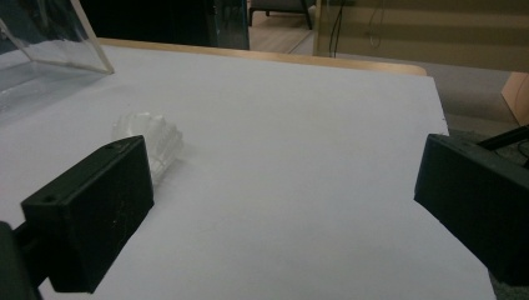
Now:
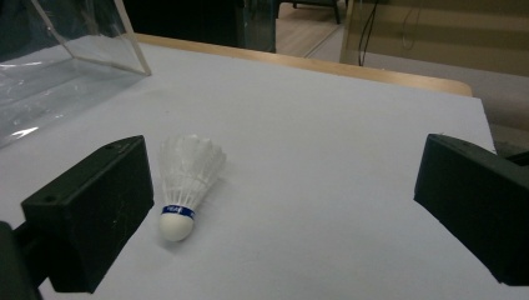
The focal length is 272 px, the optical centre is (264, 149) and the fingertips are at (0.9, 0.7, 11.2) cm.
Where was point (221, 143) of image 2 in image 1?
[177, 122]
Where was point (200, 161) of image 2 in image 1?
[153, 138]
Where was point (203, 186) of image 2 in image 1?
[159, 164]
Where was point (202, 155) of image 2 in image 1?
[155, 132]
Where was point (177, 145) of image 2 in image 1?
[129, 123]
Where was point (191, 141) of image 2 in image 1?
[143, 118]
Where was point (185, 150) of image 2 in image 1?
[136, 127]
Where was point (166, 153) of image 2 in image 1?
[118, 132]
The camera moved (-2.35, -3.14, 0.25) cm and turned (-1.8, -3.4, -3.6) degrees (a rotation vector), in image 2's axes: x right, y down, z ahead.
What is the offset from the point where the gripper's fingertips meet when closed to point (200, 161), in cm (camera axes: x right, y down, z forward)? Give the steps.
Match in image 1: (153, 138)
Lens distortion: small
Without the rotation = (153, 138) rotated by (1.8, 3.4, 3.6) degrees = (172, 123)
Disparity in y = 123 - 161 = -38 px
Pixels from centre = 123 - 149 = -26 px
Depth = (focal length · move down - pixels from centre · move ahead) / disparity = (272 · (-3.14) - (-26) · 0.25) / (-38) = (-854.08 - (-6.5)) / (-38) = -847.58 / (-38) = 22.3 cm
Right of the camera = (x - centre x) · depth / focal length = (200 - 264) · 22.3 / 272 = -5.2 cm
Down from the camera = (y - centre y) · depth / focal length = (161 - 149) · 22.3 / 272 = 1.0 cm
Offset = (right, down, depth) - fingertips = (-5.2, 1.0, 22.3) - (0.9, 0.7, 11.2) = (-6.1, 0.3, 11.1) cm
Would closing now pinch that exact spot? no
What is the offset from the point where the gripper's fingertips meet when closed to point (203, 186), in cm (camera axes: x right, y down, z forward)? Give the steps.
Match in image 1: (159, 164)
Lens distortion: small
Without the rotation = (159, 164) rotated by (1.8, 3.4, 3.6) degrees = (177, 149)
Disparity in y = 149 - 186 = -37 px
Pixels from centre = 149 - 149 = 0 px
Depth = (focal length · move down - pixels from centre · move ahead) / disparity = (272 · (-3.14) - 0 · 0.25) / (-37) = (-854.08 - 0) / (-37) = -854.08 / (-37) = 23.1 cm
Right of the camera = (x - centre x) · depth / focal length = (203 - 264) · 23.1 / 272 = -5.2 cm
Down from the camera = (y - centre y) · depth / focal length = (186 - 149) · 23.1 / 272 = 3.1 cm
Offset = (right, down, depth) - fingertips = (-5.2, 3.1, 23.1) - (0.9, 0.7, 11.2) = (-6.1, 2.4, 11.9) cm
Would closing now pinch that exact spot? no
